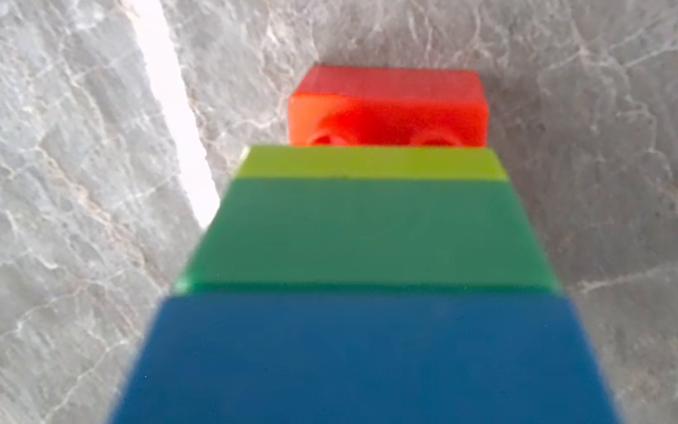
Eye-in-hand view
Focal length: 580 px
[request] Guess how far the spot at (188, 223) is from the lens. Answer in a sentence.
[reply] Its depth is about 4.9 inches.
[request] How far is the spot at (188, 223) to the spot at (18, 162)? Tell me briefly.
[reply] Just about 1.4 inches.
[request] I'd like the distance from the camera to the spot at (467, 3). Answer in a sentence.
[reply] I'd say 3.9 inches.
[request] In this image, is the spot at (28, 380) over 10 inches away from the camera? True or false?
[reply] false
